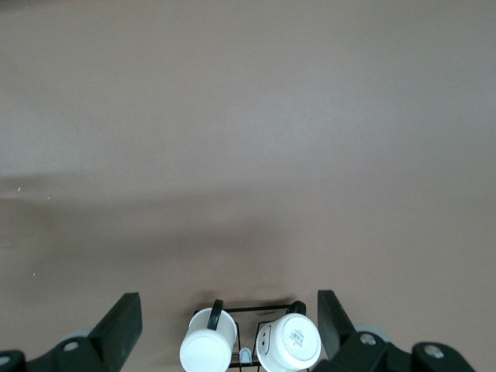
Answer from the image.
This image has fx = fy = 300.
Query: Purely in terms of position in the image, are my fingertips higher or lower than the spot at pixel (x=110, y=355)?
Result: higher
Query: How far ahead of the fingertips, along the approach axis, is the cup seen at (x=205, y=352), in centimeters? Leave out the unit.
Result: 30
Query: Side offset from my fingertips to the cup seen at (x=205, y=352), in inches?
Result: left 2
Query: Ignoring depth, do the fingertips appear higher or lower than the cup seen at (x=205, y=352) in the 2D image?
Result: higher
